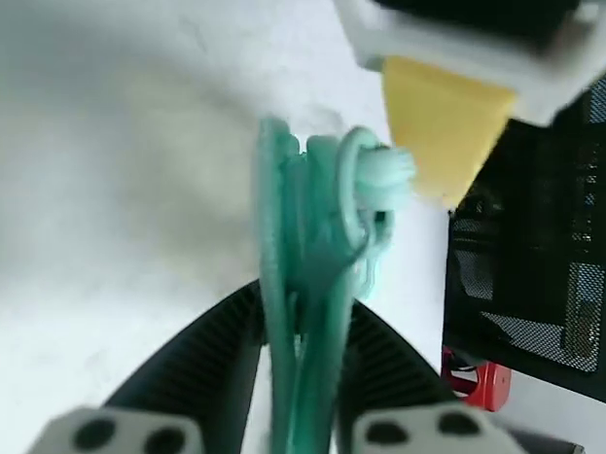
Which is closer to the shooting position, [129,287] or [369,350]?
[369,350]

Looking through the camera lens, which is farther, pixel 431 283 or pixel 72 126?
pixel 431 283

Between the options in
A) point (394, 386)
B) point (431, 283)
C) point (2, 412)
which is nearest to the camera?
point (394, 386)

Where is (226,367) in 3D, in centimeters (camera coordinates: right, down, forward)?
(-1.7, 3.1, 9.8)

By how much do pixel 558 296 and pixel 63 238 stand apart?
587 mm

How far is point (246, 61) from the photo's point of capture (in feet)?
0.928

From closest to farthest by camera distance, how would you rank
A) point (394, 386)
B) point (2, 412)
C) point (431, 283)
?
point (394, 386) < point (2, 412) < point (431, 283)

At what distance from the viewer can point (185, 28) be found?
0.798ft

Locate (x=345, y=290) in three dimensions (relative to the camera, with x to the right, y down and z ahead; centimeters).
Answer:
(1.1, 1.6, 11.0)

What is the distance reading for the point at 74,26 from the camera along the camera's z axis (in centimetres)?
19.8

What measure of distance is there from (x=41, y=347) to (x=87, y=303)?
2.6 cm

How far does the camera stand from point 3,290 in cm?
18.6

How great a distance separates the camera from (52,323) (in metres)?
0.203

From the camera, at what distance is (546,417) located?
1831 millimetres

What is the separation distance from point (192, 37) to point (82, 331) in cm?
16.5

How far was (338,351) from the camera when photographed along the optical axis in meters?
0.106

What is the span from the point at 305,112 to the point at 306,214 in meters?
0.227

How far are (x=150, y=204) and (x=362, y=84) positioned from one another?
0.238 meters

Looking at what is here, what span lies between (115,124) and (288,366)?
16.4 centimetres

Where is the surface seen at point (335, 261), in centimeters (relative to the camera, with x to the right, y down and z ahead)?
(0.8, 0.9, 11.2)

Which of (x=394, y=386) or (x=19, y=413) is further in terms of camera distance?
(x=19, y=413)

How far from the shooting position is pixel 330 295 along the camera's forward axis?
0.361 feet

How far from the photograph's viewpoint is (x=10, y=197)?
186mm
